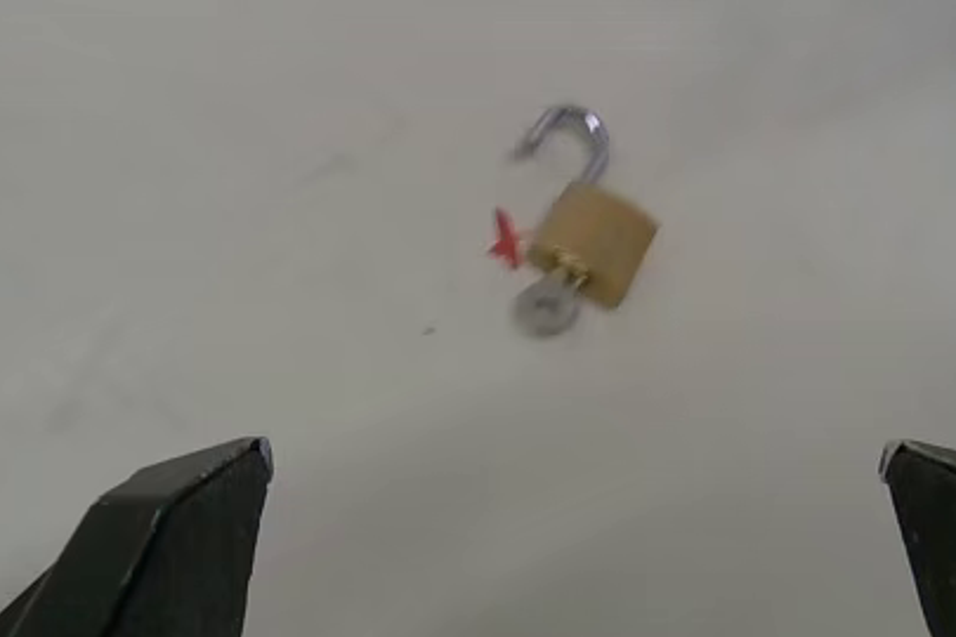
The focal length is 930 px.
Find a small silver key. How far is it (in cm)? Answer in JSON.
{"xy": [546, 310], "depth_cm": 20.1}
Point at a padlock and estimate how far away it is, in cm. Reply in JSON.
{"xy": [593, 239], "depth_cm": 20.9}
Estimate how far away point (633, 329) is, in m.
0.20
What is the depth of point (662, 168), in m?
0.23
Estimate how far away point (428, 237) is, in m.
0.20
